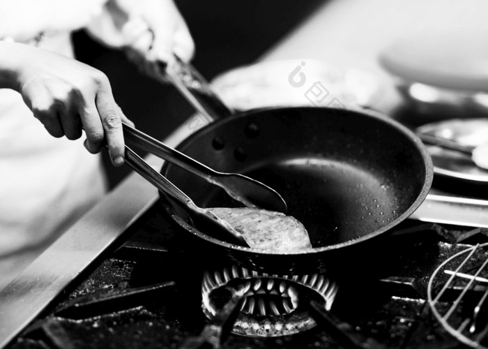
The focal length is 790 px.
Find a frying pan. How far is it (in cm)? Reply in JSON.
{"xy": [307, 172], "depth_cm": 92.4}
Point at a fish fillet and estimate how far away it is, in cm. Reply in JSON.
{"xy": [265, 228], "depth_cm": 78.7}
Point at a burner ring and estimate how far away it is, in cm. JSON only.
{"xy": [268, 300], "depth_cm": 77.2}
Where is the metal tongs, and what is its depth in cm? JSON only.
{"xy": [220, 179], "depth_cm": 83.5}
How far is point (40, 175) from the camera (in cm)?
97.1
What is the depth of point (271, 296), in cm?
77.6
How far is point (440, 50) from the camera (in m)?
1.171
